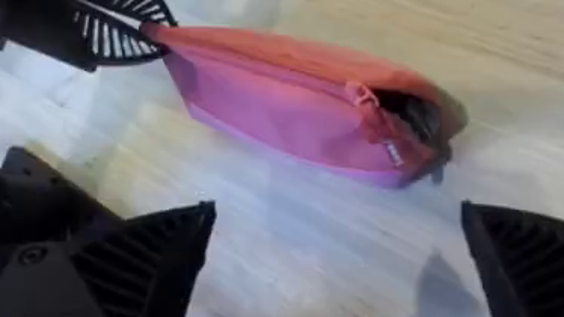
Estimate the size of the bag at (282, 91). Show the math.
Physical size ≈ 20.4 cm
Endpoints: (166, 55), (445, 143)
Size in the image = √((445 − 166)² + (143 − 55)²) = 293 px
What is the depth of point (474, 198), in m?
0.36
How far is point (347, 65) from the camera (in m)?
0.34
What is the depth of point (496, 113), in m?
0.36
